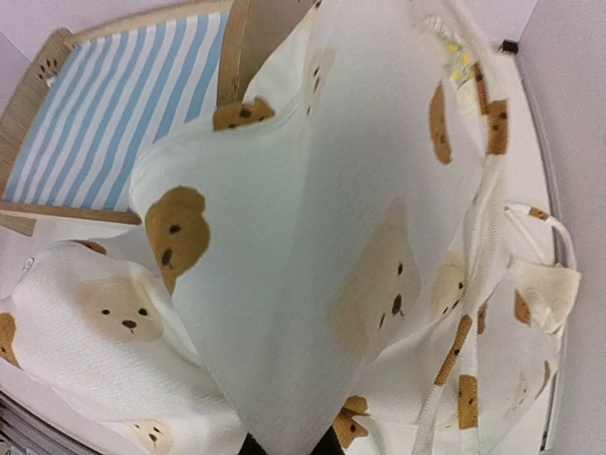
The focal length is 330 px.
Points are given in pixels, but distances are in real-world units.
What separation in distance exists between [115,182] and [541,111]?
0.622 meters

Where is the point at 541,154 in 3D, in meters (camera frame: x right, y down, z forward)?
(0.359, -0.107, 0.376)

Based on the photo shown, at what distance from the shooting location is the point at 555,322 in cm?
30.2

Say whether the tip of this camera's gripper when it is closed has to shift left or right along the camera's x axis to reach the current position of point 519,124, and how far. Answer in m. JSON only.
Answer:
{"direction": "right", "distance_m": 0.335}

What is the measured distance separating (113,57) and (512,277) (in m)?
0.683

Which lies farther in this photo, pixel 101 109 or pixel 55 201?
pixel 101 109

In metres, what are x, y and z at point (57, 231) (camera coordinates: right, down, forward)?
(-0.400, 0.006, 0.444)

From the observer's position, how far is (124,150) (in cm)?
36.9

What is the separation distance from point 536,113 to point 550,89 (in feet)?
0.156

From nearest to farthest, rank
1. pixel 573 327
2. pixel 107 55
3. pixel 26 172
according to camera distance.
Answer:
pixel 573 327, pixel 26 172, pixel 107 55

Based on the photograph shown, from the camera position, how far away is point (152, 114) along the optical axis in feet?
1.252

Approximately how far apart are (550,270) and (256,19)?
0.420 meters

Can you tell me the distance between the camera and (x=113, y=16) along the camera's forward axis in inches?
19.26

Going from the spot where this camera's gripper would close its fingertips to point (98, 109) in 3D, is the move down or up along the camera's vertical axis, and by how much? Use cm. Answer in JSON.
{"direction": "up", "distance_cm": 23.1}

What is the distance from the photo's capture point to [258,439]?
63 millimetres

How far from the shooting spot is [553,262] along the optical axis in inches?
12.95

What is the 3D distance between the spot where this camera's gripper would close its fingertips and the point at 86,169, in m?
0.416

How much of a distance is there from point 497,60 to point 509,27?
8.5 centimetres

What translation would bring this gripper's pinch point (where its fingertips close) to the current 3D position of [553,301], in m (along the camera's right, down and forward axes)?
(0.321, 0.040, 0.218)

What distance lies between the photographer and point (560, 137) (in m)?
0.353

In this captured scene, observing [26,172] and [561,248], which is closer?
[561,248]

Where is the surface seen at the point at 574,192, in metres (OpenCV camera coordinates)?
(0.375, -0.047, 0.326)

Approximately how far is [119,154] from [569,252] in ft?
1.981

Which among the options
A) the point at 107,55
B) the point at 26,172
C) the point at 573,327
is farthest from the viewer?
the point at 107,55

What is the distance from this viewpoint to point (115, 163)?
36.5 centimetres

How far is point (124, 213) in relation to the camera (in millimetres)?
293

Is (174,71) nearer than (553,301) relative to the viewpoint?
No
